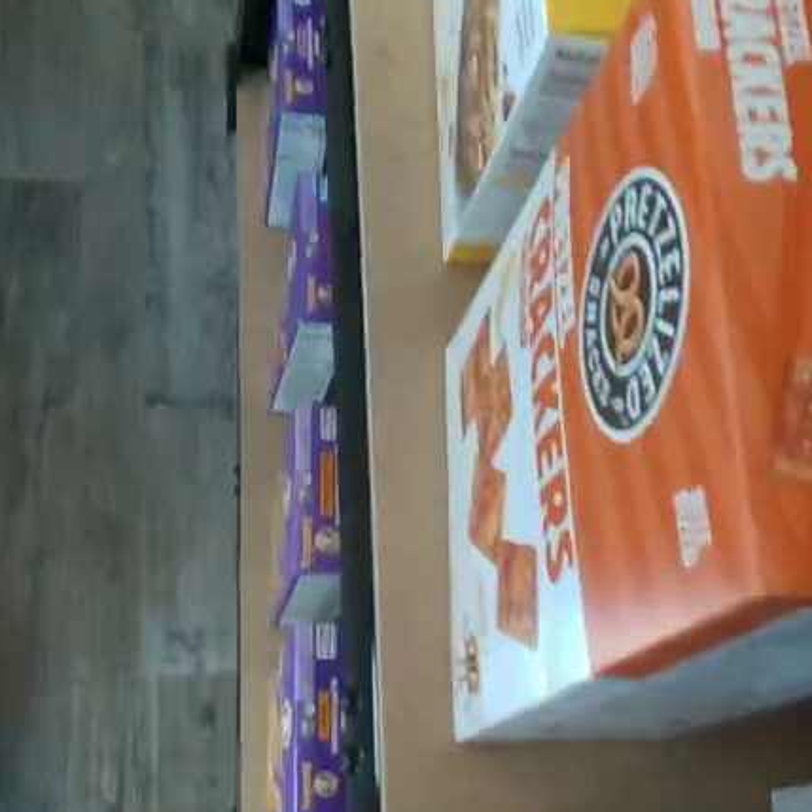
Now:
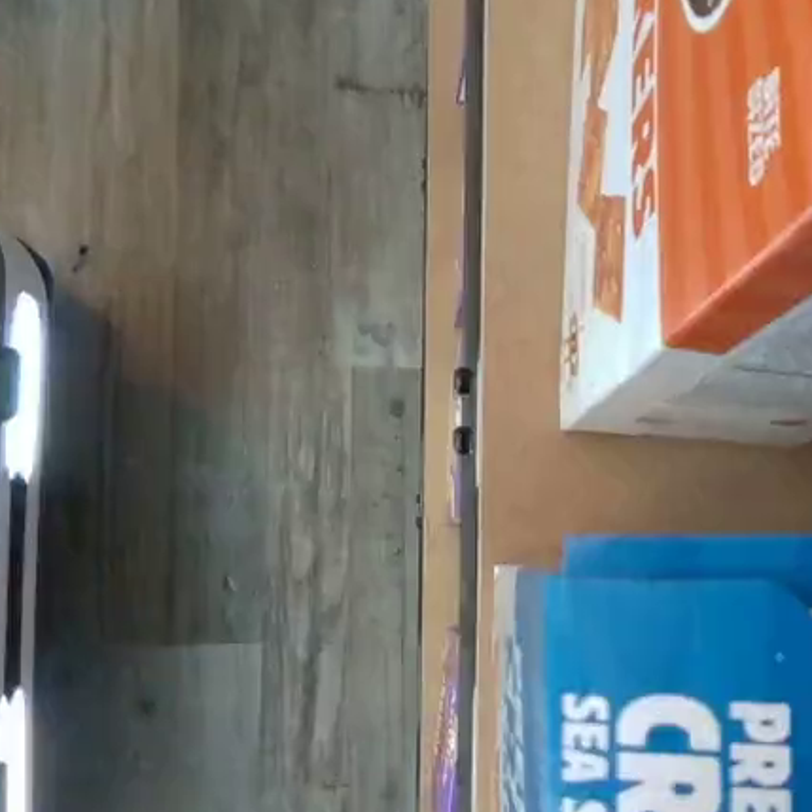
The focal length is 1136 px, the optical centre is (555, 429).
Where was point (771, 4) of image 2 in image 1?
[689, 440]
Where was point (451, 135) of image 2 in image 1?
[263, 443]
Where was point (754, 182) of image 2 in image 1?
[688, 564]
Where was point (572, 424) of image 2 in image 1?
[470, 737]
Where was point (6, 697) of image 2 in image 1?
out of view
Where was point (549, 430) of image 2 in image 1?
[445, 744]
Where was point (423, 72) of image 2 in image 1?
[232, 385]
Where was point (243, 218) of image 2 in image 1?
[44, 534]
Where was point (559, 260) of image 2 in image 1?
[446, 587]
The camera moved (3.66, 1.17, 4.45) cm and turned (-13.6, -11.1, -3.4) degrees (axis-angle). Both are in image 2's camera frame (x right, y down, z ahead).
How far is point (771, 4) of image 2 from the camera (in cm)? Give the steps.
Match in image 1: (689, 440)
Lens distortion: small
Without the rotation = (689, 440) rotated by (13.6, 11.1, 3.4) degrees = (935, 175)
Shift in y = 175 - 4 = 171 px
Pixels from centre = 175 - 429 = -254 px
Depth = (focal length * move down - pixels from centre * move ahead) / shift = (1136 * 1.17 - (-254) * 4.45) / 171 = (1329.12 - (-1130.3)) / 171 = 2459.42 / 171 = 14.4 cm
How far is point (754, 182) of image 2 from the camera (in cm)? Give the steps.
Match in image 1: (688, 564)
Lens distortion: small
Without the rotation = (688, 564) rotated by (13.6, 11.1, 3.4) degrees = (919, 307)
Shift in x = 919 - 754 = 165 px
Pixels from centre = 919 - 555 = 364 px
Depth = (focal length * move right - pixels from centre * move ahead) / shift = (1136 * 3.66 - 364 * 4.45) / 165 = (4157.76 - 1619.8) / 165 = 2537.96 / 165 = 15.4 cm
